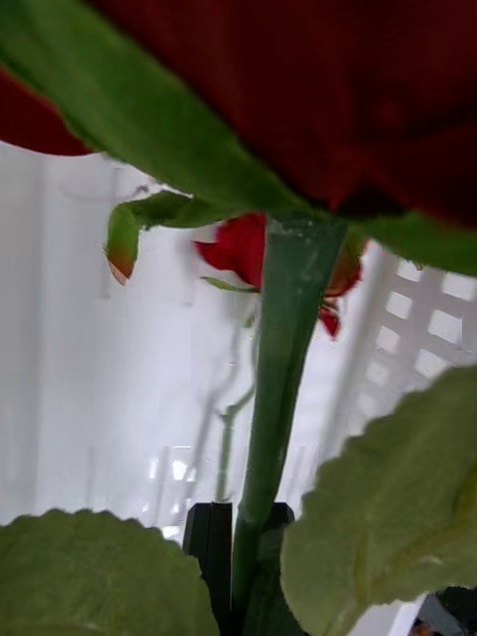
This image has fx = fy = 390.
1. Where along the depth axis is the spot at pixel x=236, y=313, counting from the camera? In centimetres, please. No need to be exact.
26 centimetres.
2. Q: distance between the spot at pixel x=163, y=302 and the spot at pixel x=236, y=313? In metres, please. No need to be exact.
0.05 metres.
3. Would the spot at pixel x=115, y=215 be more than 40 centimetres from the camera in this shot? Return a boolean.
False
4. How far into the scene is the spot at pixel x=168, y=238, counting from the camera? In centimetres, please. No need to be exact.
23 centimetres.
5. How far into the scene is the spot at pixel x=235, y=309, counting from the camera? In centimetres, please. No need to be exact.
26 centimetres.
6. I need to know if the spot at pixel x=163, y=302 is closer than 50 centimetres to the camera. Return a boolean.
True
